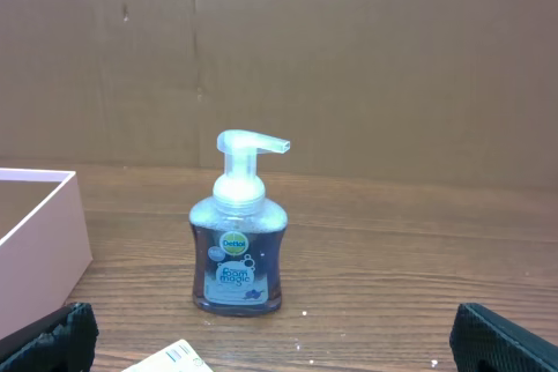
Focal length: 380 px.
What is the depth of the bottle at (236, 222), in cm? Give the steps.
Real size ≈ 7.9 cm
Edge pixels: (190, 221), (285, 224)
Size in the image = sqrt((285 - 190)^2 + (224 - 221)^2) = 95 px
Distance = focal length * real size / size in the image = 380 * 7.9 / 95 = 31.6 cm
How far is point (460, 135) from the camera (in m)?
0.60
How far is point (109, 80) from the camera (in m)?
0.57
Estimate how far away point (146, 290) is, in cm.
36.5
